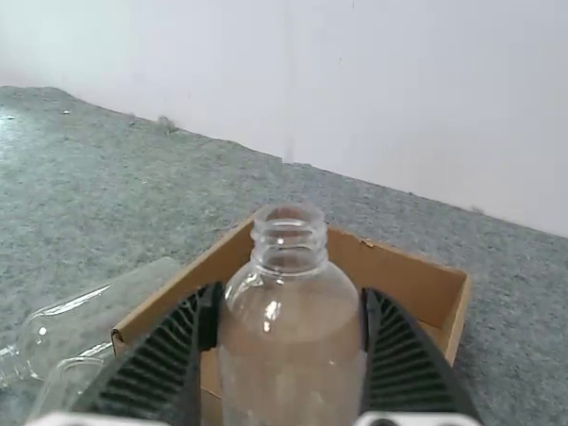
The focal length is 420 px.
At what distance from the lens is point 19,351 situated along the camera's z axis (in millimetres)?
265

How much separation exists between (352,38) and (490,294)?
281mm

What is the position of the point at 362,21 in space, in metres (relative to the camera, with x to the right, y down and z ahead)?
(0.079, -0.193, 0.425)

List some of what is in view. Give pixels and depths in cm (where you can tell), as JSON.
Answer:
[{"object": "cardboard box", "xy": [425, 283], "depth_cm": 29.4}, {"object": "bottle", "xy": [288, 293]}]

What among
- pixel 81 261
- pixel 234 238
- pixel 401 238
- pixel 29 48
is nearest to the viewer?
pixel 234 238

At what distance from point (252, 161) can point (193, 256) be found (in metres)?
0.198

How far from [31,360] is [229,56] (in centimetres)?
38.3

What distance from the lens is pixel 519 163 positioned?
419 millimetres

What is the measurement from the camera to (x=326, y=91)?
1.558 ft

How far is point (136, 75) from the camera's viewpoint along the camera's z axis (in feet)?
1.927

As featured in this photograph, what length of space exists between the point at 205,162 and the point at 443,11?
297 mm

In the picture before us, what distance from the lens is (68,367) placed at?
0.258 metres

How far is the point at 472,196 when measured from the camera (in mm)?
455

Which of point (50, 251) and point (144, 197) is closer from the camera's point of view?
point (50, 251)

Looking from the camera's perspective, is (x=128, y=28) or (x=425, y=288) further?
(x=128, y=28)

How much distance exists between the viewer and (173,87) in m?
0.568

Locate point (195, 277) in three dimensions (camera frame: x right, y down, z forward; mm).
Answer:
(-55, 40, 265)

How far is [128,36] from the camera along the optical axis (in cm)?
56.4
